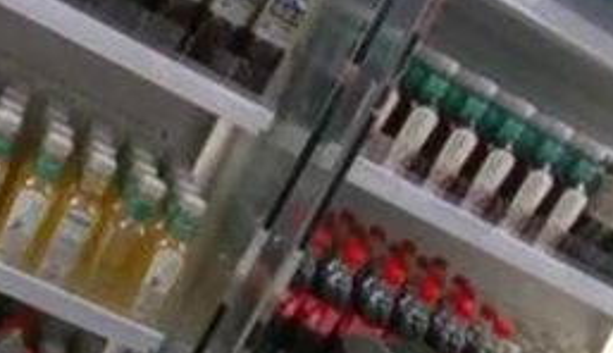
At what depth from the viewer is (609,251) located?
142.7 cm

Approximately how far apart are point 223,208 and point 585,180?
1.937ft

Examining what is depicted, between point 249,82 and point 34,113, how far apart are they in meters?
0.339

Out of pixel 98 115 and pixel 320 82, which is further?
pixel 98 115

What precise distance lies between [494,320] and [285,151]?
511 millimetres

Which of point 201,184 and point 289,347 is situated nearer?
point 289,347

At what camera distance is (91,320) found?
42.65 inches

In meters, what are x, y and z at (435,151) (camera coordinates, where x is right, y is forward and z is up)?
(0.190, 1.277, 0.039)

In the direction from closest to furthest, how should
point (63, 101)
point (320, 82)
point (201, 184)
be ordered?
point (320, 82) → point (63, 101) → point (201, 184)

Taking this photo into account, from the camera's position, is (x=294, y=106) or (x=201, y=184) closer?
(x=294, y=106)

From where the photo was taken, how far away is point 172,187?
46.19 inches

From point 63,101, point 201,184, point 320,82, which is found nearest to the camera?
point 320,82

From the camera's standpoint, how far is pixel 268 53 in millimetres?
1153

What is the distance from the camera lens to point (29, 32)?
50.26 inches

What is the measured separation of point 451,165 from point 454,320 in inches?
9.74

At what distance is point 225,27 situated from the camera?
1.126 metres

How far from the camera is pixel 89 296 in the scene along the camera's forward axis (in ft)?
3.611

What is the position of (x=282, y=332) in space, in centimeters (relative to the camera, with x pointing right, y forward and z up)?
(-4.1, 122.6, -23.8)

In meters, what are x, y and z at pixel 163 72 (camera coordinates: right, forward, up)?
(-0.197, 1.067, 0.143)

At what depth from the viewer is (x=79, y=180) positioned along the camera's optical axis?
3.537 feet

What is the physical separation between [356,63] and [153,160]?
1.228 ft

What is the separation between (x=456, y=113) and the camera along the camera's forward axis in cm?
127.7

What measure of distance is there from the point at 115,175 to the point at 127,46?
22.8cm
